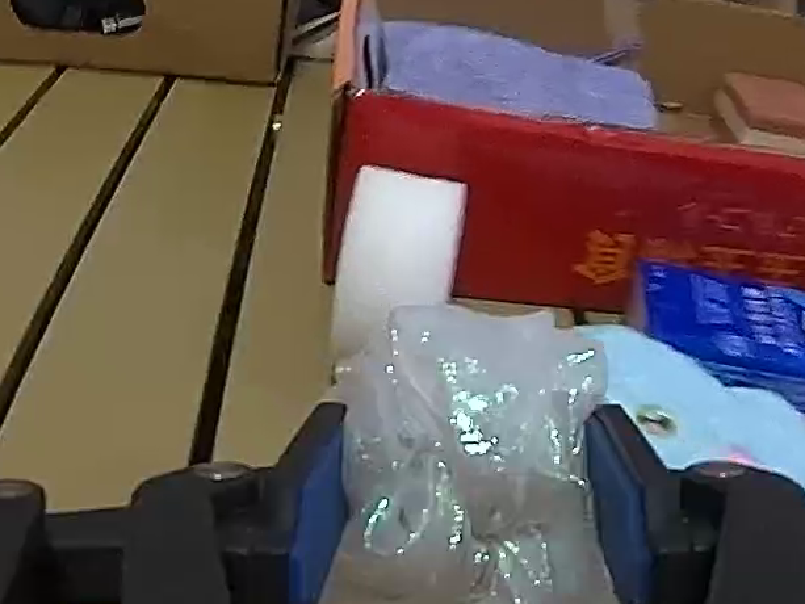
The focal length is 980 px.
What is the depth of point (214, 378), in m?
0.28
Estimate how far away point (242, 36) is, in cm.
47.5
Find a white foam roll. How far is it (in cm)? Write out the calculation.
Pixel: (401, 233)
Endpoints: (339, 259), (452, 279)
Span in pixels = sqrt((452 - 339)^2 + (279 - 259)^2) = 115 px
Actual span: about 3.0 cm
Depth = focal length * actual span / span in pixels = 980 * 3.0 / 115 = 25.6 cm
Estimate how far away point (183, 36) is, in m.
0.47
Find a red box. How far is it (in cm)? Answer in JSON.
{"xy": [569, 204], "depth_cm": 31.8}
